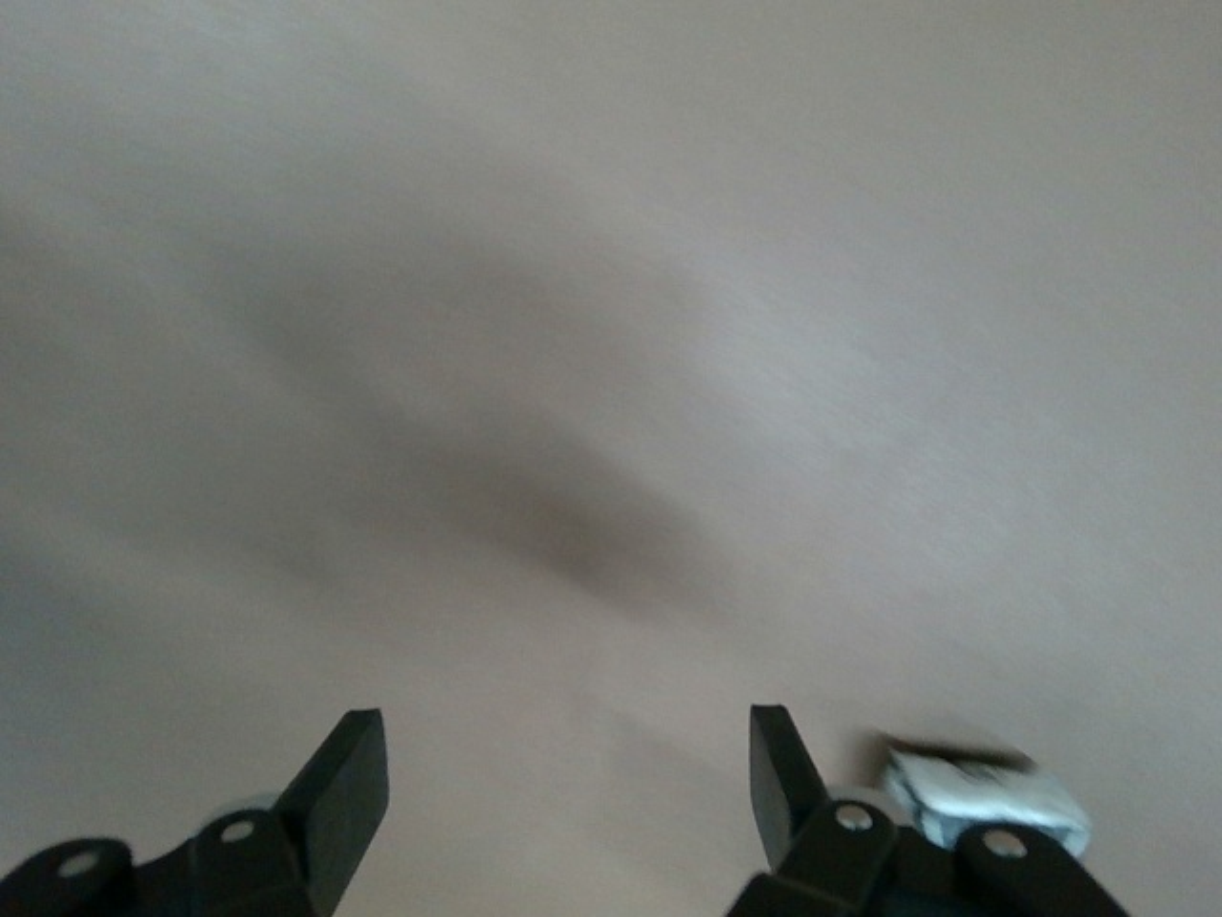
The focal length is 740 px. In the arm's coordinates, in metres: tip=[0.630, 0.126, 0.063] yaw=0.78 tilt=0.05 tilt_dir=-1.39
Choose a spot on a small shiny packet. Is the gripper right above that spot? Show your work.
Small shiny packet: pixel (982, 795)
Going straight down, the gripper lands at: (584, 622)
Gap right in the picture: about 0.116 m
Gap up in the picture: about -0.046 m
Picture right, in the arm's axes = (cos(yaw), sin(yaw)) = (cos(0.78), sin(0.78)) = (0.711, 0.703)
Picture up, in the arm's axes = (-sin(yaw), cos(yaw)) = (-0.703, 0.711)
Move = gap right * picture right + gap up * picture up = 0.116 * (0.711, 0.703) + (-0.046) * (-0.703, 0.711) = (0.115, 0.049) m
New position = tip + move = (0.630, 0.126) + (0.115, 0.049) = (0.745, 0.175) m
Distance to move = sqrt(0.115^2 + 0.049^2) = 0.125 m
Lined up (within 0.02 m)? 0.125 >= 0.02, so no
